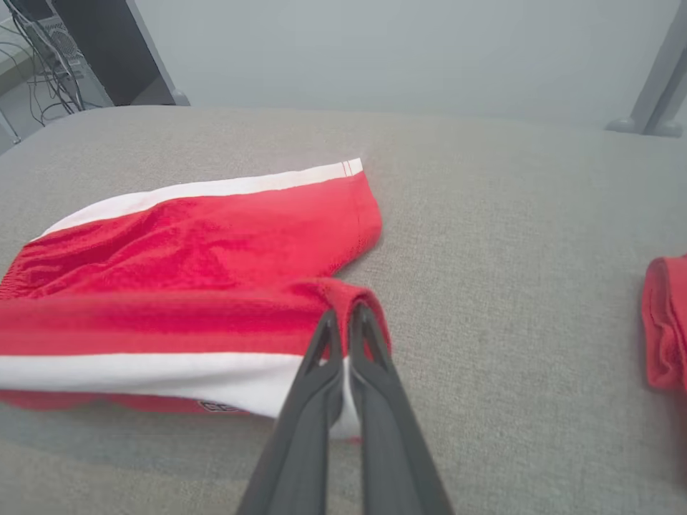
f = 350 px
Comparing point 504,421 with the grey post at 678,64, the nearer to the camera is point 504,421.
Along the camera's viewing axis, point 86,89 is 1450 millimetres out.
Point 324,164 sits 360 millimetres from the camera.
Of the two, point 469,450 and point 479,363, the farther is point 479,363.
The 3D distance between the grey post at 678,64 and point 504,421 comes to 657 millimetres.
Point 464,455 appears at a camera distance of 177 millimetres.
